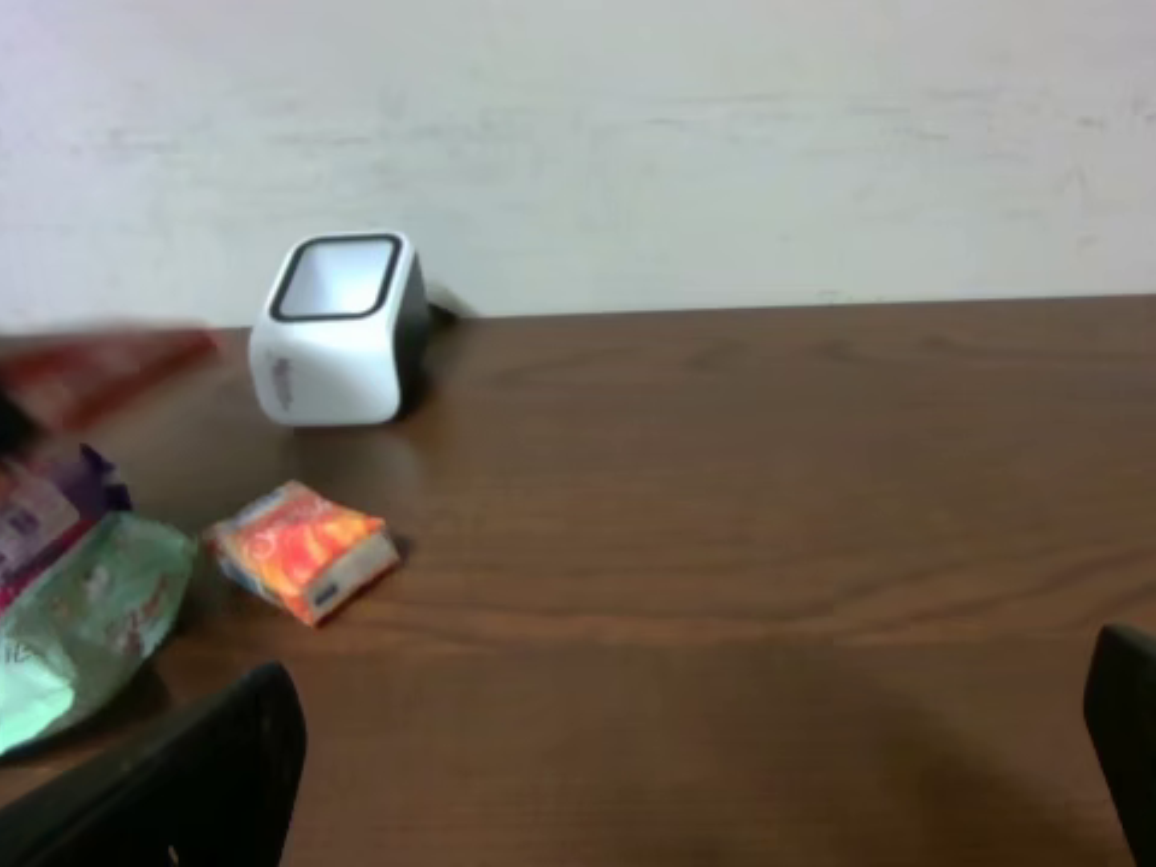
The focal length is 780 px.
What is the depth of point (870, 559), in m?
0.36
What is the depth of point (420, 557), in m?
0.37
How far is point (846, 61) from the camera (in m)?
0.52
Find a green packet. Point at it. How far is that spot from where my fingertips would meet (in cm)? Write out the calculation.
Where the fingertips would meet: pixel (670, 717), depth ≈ 9.5 cm
Green packet: pixel (83, 627), depth ≈ 30.3 cm
Ahead = object depth - fingertip depth = 30.3 - 9.5 = 20.8 cm
Right of the fingertips ≈ -23.0 cm
Down from the fingertips ≈ 4.2 cm
Straight-line distance = sqrt(ahead^2 + right^2 + down^2) = sqrt(20.8^2 + (-23.0)^2 + 4.2^2) = 31.3 cm
